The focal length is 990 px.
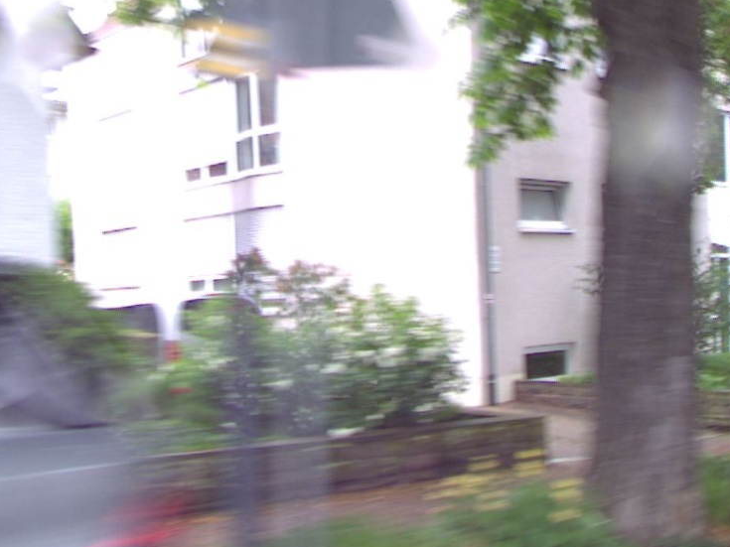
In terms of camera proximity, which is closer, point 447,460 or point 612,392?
point 612,392

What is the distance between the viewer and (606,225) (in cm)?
587

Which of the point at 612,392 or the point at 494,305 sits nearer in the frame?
the point at 612,392

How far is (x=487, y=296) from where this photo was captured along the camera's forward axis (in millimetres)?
15834

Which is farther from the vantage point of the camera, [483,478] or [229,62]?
[483,478]

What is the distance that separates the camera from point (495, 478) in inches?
367

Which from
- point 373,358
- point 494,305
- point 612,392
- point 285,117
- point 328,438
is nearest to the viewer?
point 612,392

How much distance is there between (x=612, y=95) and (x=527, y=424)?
539 centimetres

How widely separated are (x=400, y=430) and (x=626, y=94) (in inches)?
169

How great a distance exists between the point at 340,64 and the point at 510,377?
1361cm

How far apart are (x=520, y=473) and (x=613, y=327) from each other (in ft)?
14.2

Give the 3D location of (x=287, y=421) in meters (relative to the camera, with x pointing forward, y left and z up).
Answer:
(10.07, 0.81, -1.46)

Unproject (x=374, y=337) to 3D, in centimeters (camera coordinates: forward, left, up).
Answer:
(1079, -9, -67)

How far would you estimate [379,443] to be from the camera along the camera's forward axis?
883cm

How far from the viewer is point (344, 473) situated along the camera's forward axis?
27.7ft

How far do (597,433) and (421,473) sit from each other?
3582 millimetres

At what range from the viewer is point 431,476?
366 inches

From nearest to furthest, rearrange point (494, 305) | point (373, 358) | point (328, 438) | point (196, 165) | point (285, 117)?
point (328, 438) < point (373, 358) < point (494, 305) < point (285, 117) < point (196, 165)

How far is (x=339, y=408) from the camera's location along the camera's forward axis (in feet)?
29.3

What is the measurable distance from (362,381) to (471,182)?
22.7 ft

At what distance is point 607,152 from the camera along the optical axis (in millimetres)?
5865

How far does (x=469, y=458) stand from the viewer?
9685 millimetres

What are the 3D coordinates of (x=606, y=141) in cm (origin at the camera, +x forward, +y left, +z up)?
(589, -136, 72)
